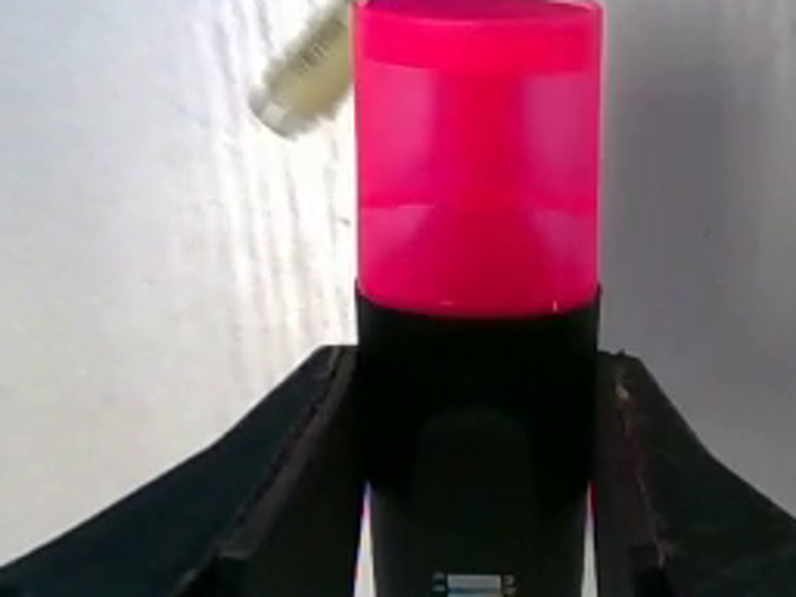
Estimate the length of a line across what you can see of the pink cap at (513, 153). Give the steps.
Real size: about 2.6 cm
Edges: (359, 153), (598, 153)
Size in the image = 598 - 359 = 239 px
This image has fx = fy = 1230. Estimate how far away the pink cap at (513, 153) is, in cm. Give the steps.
Depth = focal length * real size / size in the image = 1230 * 2.6 / 239 = 13.4 cm
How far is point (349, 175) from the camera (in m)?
0.221
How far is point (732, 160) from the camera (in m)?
0.214
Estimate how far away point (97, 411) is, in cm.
23.4
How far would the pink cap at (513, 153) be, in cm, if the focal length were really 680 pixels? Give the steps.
Depth = focal length * real size / size in the image = 680 * 2.6 / 239 = 7.4 cm
